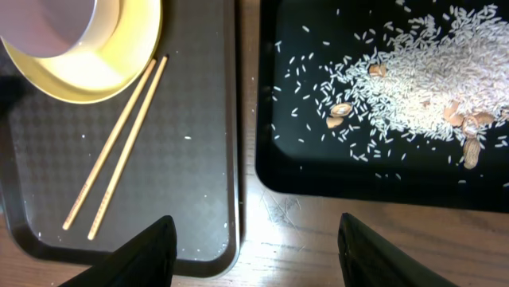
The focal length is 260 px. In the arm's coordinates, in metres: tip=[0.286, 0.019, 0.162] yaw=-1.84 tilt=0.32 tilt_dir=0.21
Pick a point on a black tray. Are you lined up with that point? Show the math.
Black tray: at (308, 167)
Going straight down, the gripper lands at: (278, 153)
Error right in the picture: about 0.030 m
Error up in the picture: about -0.014 m
Picture right, in the arm's axes = (cos(yaw), sin(yaw)) = (cos(-1.84), sin(-1.84)) = (-0.266, -0.964)
Picture up, in the arm's axes = (-sin(yaw), cos(yaw)) = (0.964, -0.266)
Move = error right * picture right + error up * picture up = 0.030 * (-0.266, -0.964) + (-0.014) * (0.964, -0.266) = (-0.021, -0.025) m
Target = tip + move = (0.286, 0.019) + (-0.021, -0.025) = (0.265, -0.006) m
Length of the move = sqrt((-0.021)^2 + (-0.025)^2) = 0.033 m
Lined up (within 0.02 m)? 0.033 >= 0.02, so no
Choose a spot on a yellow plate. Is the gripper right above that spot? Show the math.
Yellow plate: at (83, 76)
Going straight down, the gripper lands at: (278, 153)
Error right in the picture: about -0.213 m
Error up in the picture: about 0.078 m
Picture right, in the arm's axes = (cos(yaw), sin(yaw)) = (cos(-1.84), sin(-1.84)) = (-0.266, -0.964)
Picture up, in the arm's axes = (-sin(yaw), cos(yaw)) = (0.964, -0.266)
Move = error right * picture right + error up * picture up = -0.213 * (-0.266, -0.964) + 0.078 * (0.964, -0.266) = (0.132, 0.185) m
Target = tip + move = (0.286, 0.019) + (0.132, 0.185) = (0.418, 0.204) m
Length of the move = sqrt(0.132^2 + 0.185^2) = 0.227 m
Lined up (within 0.02 m)? 0.227 >= 0.02, so no
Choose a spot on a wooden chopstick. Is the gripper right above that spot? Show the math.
Wooden chopstick: at (115, 131)
Going straight down, the gripper lands at: (278, 153)
Error right in the picture: about -0.182 m
Error up in the picture: about 0.018 m
Picture right, in the arm's axes = (cos(yaw), sin(yaw)) = (cos(-1.84), sin(-1.84)) = (-0.266, -0.964)
Picture up, in the arm's axes = (-sin(yaw), cos(yaw)) = (0.964, -0.266)
Move = error right * picture right + error up * picture up = -0.182 * (-0.266, -0.964) + 0.018 * (0.964, -0.266) = (0.066, 0.171) m
Target = tip + move = (0.286, 0.019) + (0.066, 0.171) = (0.352, 0.190) m
Length of the move = sqrt(0.066^2 + 0.171^2) = 0.183 m
Lined up (within 0.02 m)? 0.183 >= 0.02, so no
